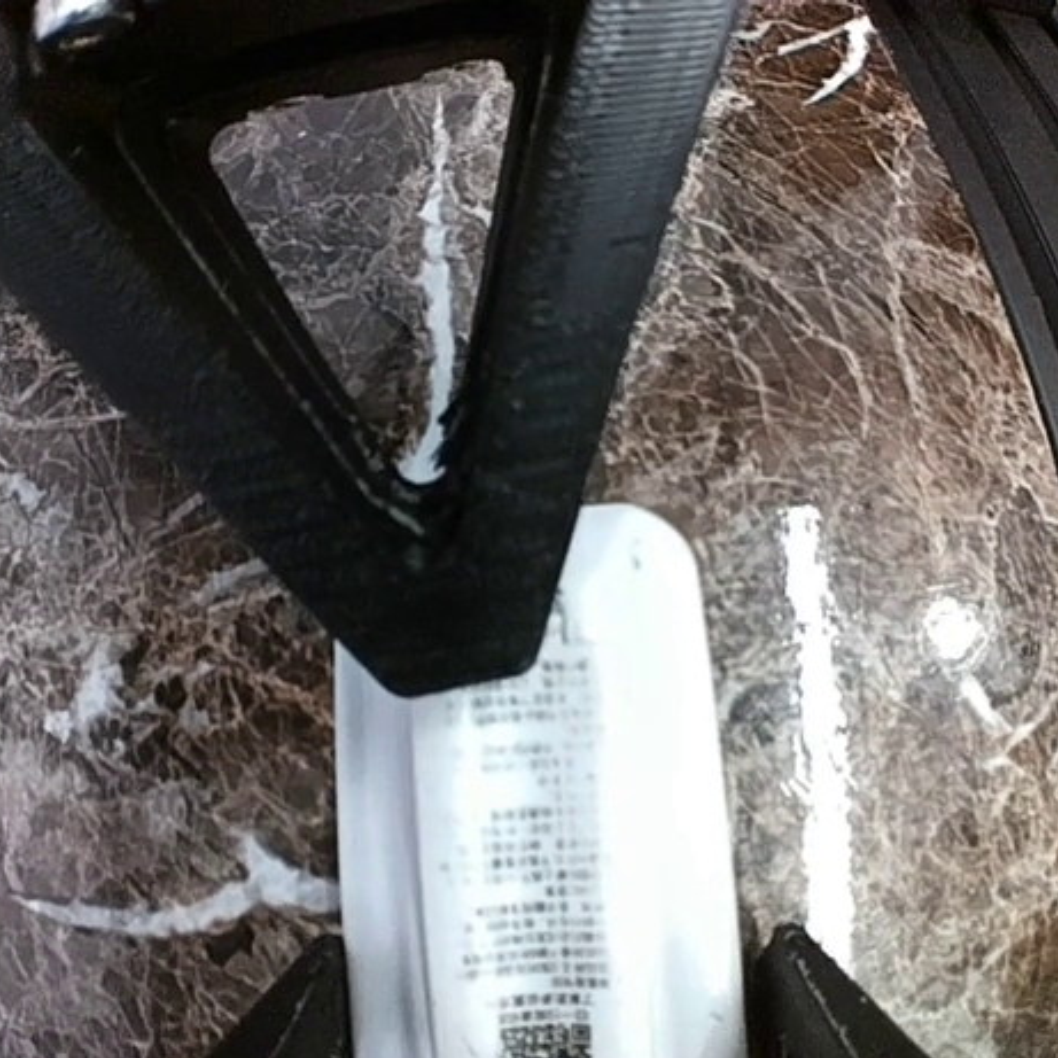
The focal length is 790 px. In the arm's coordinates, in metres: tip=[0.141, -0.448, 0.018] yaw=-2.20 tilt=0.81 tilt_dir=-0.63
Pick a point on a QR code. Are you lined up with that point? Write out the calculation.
QR code: pixel (545, 1056)
Spot straight below the gripper: (561, 970)
Error right in the image ≈ -0.002 m
Error up in the image ≈ -0.008 m
Image right, in the arm's axes = (cos(yaw), sin(yaw)) = (cos(-2.20), sin(-2.20)) = (-0.589, -0.808)
Image up, in the arm's axes = (-sin(yaw), cos(yaw)) = (0.808, -0.589)
Move = error right · image right + error up · image up = -0.002 · (-0.589, -0.808) + (-0.008) · (0.808, -0.589) = (-0.005, 0.006) m
Target = tip + move = (0.141, -0.448) + (-0.005, 0.006) = (0.136, -0.442) m
Distance to move = √((-0.005)² + 0.006²) = 0.008 m
Lined up (within 0.02 m)? 0.008 < 0.02, so yes
